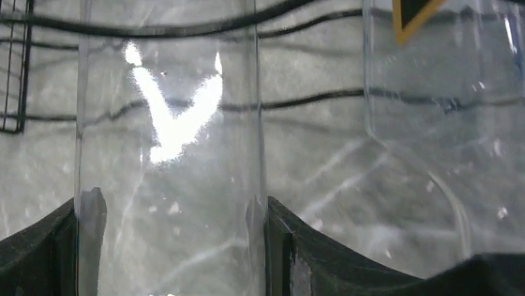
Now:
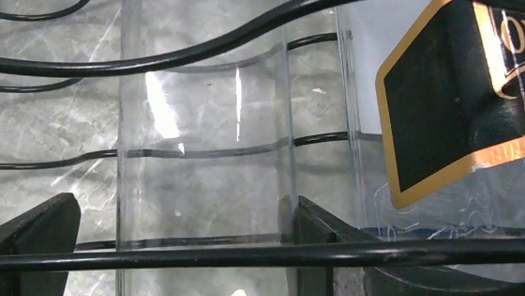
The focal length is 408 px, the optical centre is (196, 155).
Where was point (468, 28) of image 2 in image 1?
out of view
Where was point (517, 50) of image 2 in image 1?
out of view
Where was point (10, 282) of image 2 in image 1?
on the gripper
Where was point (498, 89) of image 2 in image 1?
out of view
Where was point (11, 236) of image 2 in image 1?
on the gripper
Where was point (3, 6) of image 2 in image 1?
out of view
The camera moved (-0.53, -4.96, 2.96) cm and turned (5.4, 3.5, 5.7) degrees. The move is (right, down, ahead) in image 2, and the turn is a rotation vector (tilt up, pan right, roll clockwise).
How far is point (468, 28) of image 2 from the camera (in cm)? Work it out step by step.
Same point in image 1: out of view, so can't triangulate
Depth ~ 9.2 cm
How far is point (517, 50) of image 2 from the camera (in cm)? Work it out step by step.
Same point in image 1: out of view, so can't triangulate
Depth ~ 8.6 cm
